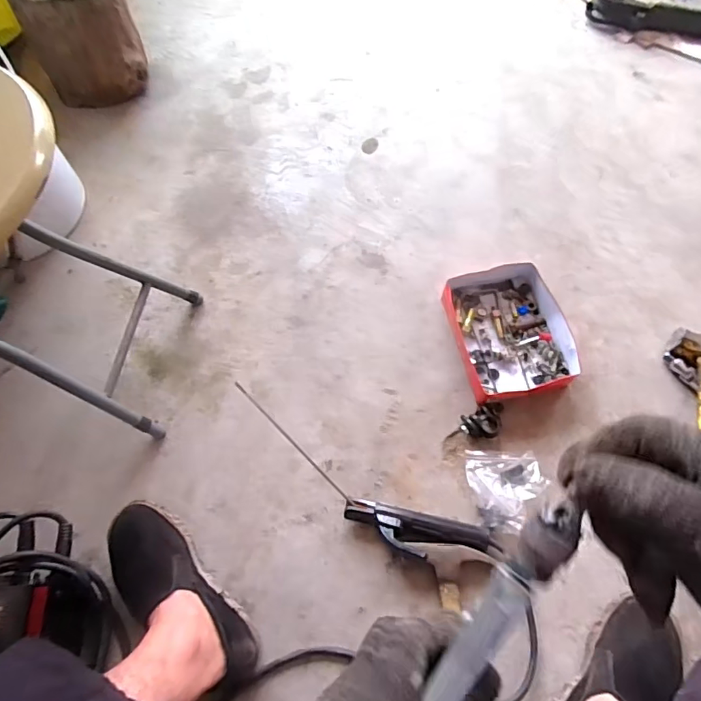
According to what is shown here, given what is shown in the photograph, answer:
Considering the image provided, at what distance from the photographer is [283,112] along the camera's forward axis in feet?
3.322

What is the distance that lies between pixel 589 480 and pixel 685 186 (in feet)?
2.997

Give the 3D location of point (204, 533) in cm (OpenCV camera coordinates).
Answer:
(-19.9, 24.9, 68.4)

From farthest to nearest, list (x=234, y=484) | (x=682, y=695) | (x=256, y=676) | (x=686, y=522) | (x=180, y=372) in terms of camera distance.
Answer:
1. (x=180, y=372)
2. (x=234, y=484)
3. (x=256, y=676)
4. (x=682, y=695)
5. (x=686, y=522)

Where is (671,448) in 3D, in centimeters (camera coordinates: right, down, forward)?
(15.5, 4.7, 23.5)

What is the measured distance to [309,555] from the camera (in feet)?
2.215

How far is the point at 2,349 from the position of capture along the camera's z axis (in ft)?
1.945

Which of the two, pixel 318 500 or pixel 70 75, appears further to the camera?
pixel 70 75

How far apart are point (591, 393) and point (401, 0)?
1.054 meters

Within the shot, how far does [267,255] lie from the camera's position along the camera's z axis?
2.854 ft

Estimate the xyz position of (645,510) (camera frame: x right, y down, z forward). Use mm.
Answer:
(129, 70, 215)

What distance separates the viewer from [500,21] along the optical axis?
1.120 m

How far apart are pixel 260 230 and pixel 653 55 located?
96.2cm

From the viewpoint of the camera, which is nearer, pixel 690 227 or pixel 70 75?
pixel 690 227

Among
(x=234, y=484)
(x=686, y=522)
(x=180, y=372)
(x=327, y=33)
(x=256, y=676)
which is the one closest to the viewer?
(x=686, y=522)

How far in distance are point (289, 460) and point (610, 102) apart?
0.950 m

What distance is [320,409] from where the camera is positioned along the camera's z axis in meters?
0.758

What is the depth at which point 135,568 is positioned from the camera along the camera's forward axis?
25.22 inches

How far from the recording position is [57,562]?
0.628 metres

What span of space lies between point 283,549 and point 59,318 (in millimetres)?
546

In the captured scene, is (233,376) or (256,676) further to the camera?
(233,376)

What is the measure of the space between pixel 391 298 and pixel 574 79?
0.670 meters

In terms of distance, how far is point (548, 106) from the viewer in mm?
986
